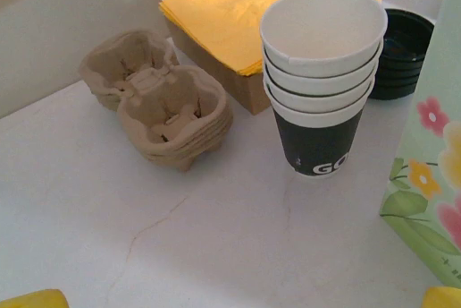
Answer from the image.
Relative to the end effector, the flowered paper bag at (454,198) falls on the right.
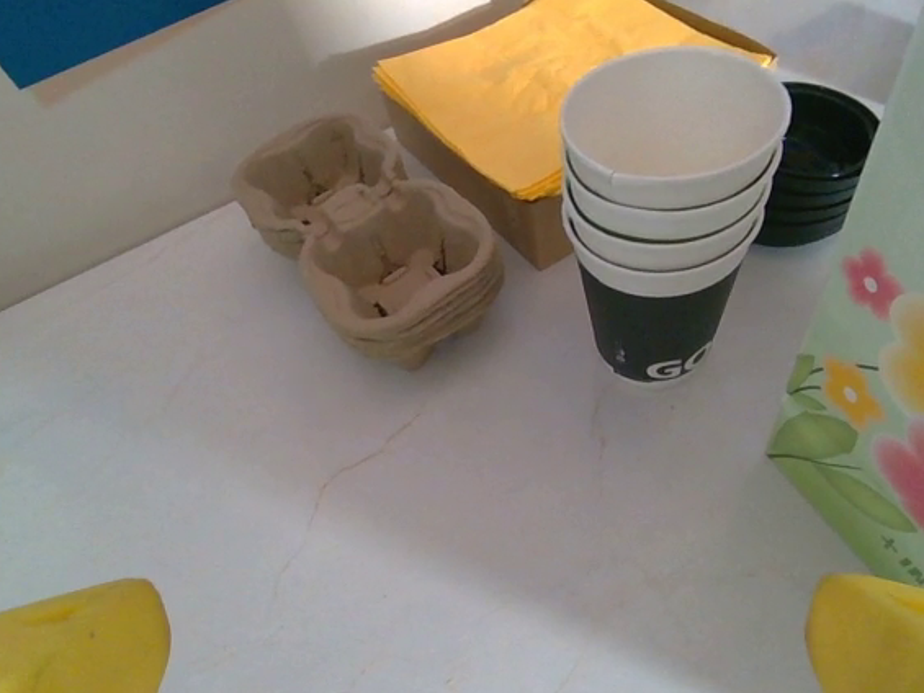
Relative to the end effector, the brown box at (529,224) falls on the right.
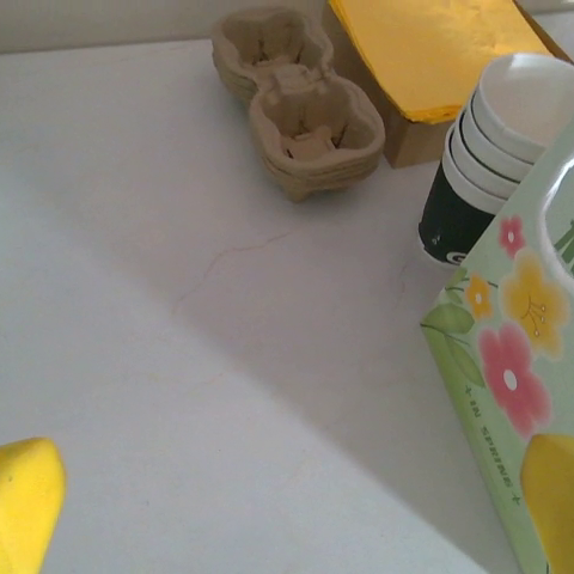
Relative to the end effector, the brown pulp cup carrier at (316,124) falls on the right.
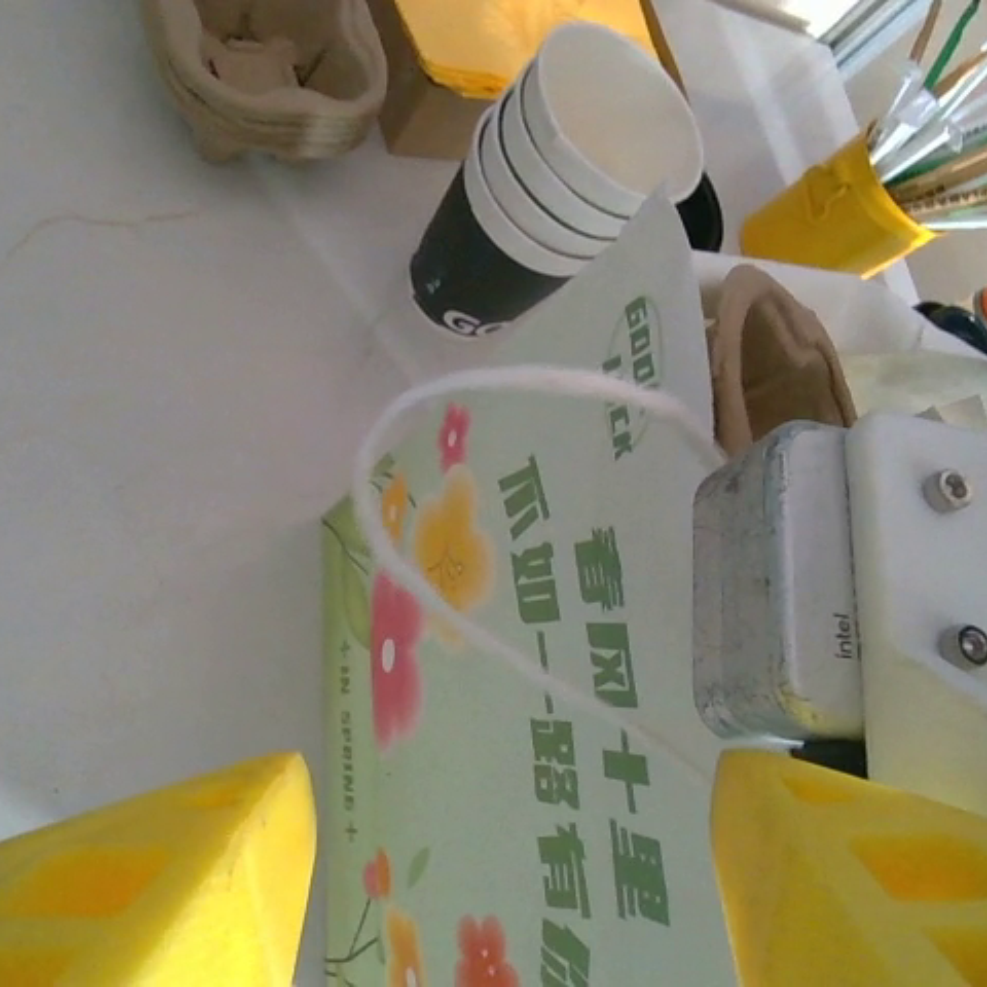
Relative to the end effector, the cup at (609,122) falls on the right.
